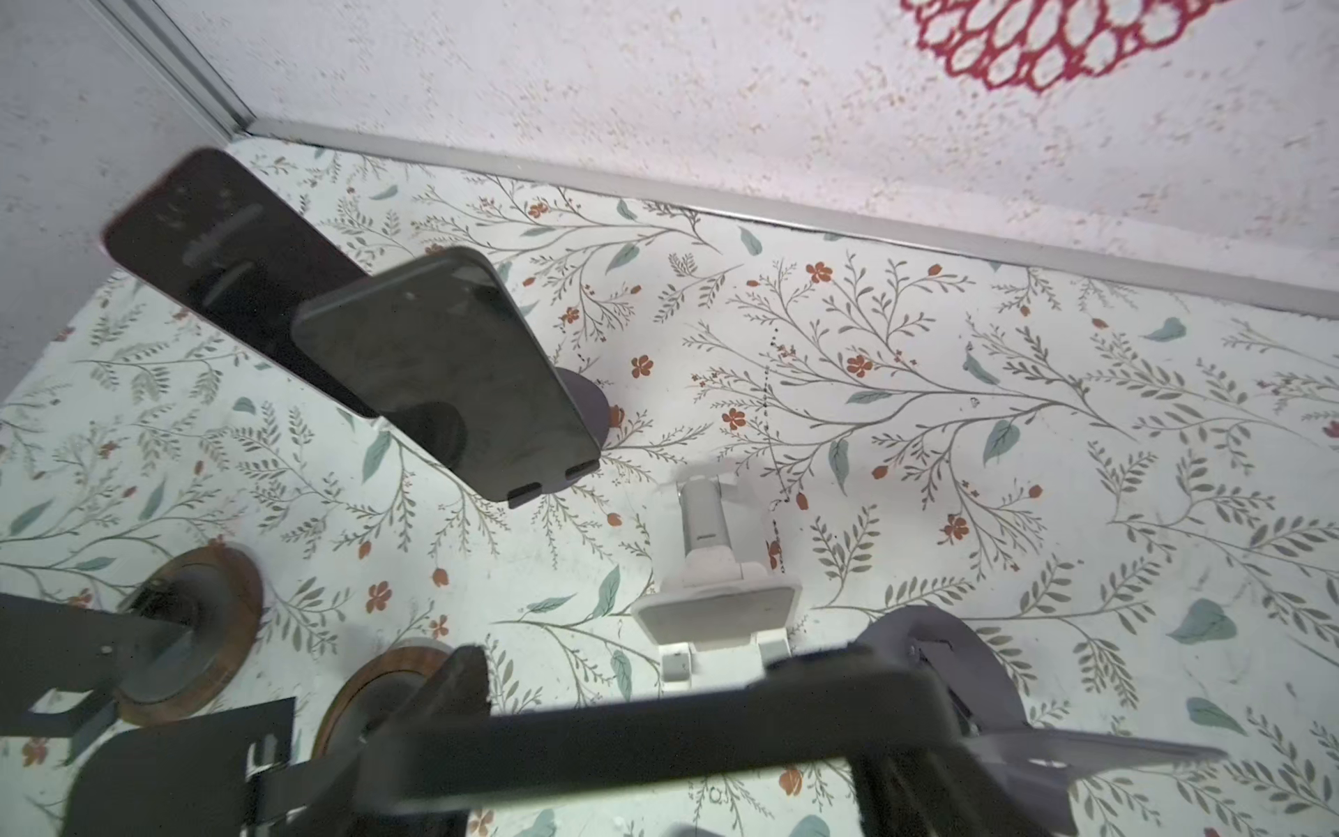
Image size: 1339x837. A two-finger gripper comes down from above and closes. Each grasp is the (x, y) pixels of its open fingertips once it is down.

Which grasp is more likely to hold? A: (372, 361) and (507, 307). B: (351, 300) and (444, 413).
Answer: B

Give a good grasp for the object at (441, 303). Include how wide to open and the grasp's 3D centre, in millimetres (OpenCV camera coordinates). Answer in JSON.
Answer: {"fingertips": [[317, 385], [543, 318]], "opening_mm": 89, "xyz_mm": [-90, -19, 178]}

